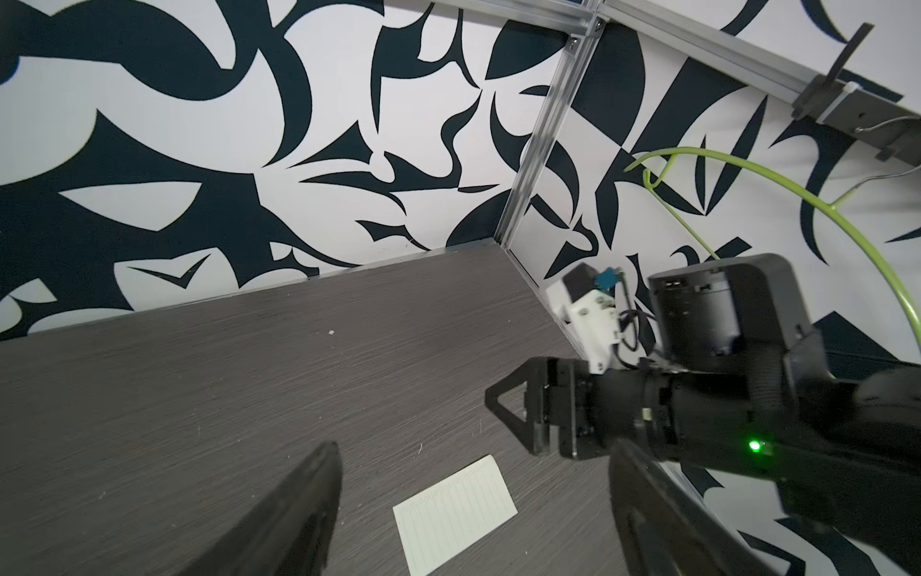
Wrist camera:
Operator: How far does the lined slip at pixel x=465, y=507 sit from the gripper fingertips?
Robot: 373 mm.
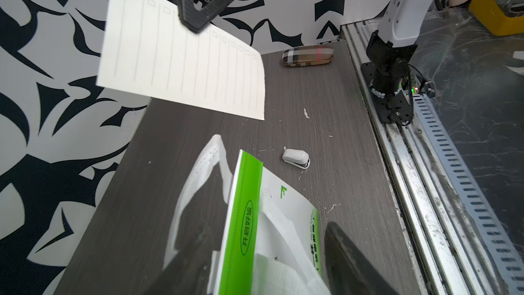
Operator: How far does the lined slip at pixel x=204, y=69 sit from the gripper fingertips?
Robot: 123 mm.
